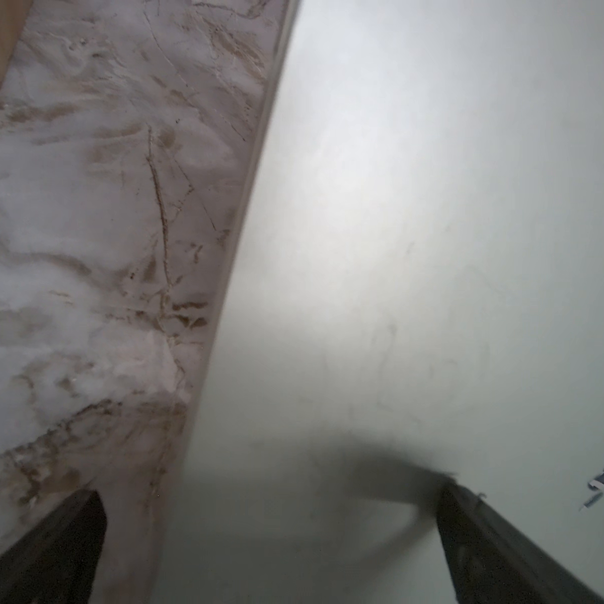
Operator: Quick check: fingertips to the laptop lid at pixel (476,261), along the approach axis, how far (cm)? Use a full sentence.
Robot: The forward distance from the fingertips along the tool axis to the laptop lid at pixel (476,261) is 1.3 centimeters.
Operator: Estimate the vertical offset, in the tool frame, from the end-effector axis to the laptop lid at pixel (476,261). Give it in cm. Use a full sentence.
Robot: To line the gripper up with the laptop lid at pixel (476,261) in its own frame, it must move 6.3 centimeters up.
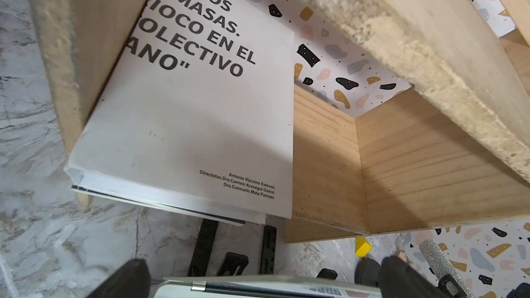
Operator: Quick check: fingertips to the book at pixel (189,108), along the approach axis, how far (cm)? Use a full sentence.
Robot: The forward distance from the fingertips along the tool axis to the book at pixel (189,108) is 10.8 centimeters.
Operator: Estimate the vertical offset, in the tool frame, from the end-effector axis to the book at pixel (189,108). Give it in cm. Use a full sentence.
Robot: To line the gripper up with the book at pixel (189,108) in its own frame, it must move 2.6 centimeters up.
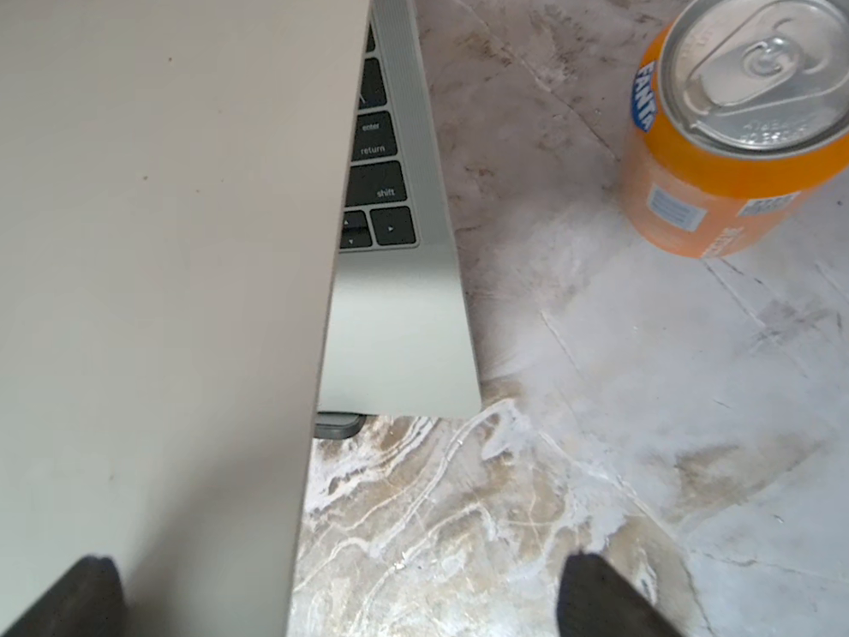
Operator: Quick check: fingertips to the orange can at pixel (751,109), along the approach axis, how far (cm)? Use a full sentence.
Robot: The forward distance from the fingertips along the tool axis to the orange can at pixel (751,109) is 10.2 centimeters.
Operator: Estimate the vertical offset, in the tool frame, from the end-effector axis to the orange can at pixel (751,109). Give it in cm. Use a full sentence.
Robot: To line the gripper up with the orange can at pixel (751,109) in its own frame, it must move 4.9 centimeters up.
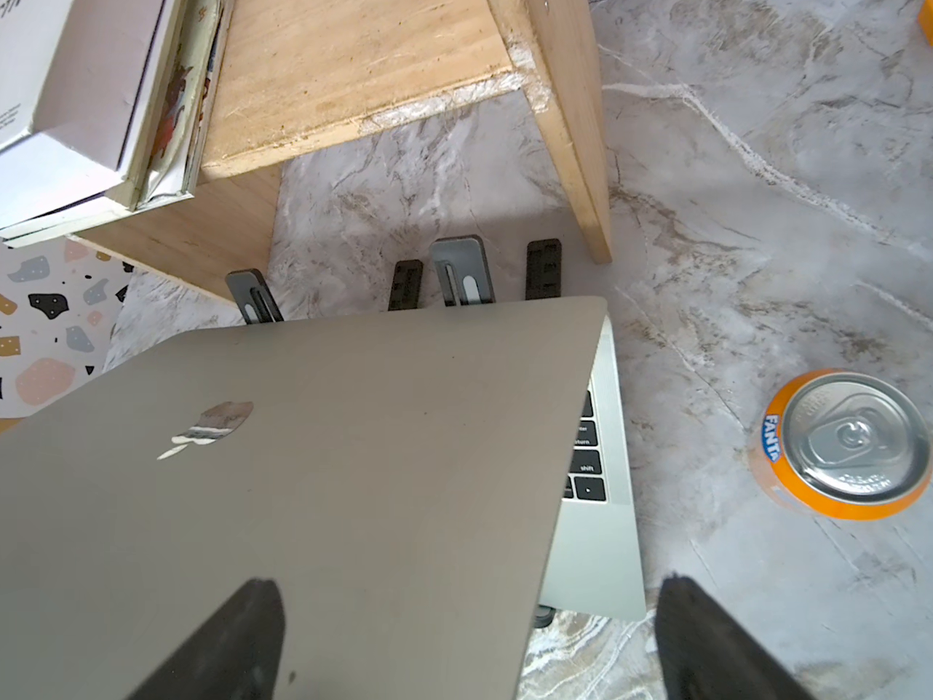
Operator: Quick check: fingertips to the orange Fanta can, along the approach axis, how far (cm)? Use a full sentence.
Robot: The forward distance from the fingertips along the tool axis to the orange Fanta can is 11.0 centimeters.
